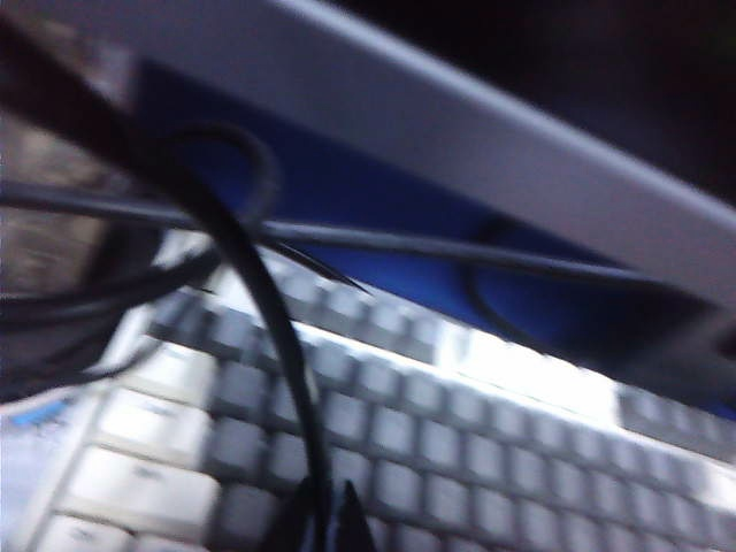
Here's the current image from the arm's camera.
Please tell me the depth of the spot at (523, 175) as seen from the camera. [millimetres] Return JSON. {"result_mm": 75}
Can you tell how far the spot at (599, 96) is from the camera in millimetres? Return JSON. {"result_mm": 66}
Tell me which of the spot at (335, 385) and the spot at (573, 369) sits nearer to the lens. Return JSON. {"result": "spot at (335, 385)"}
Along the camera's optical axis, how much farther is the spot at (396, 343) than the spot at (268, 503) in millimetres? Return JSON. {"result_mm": 51}
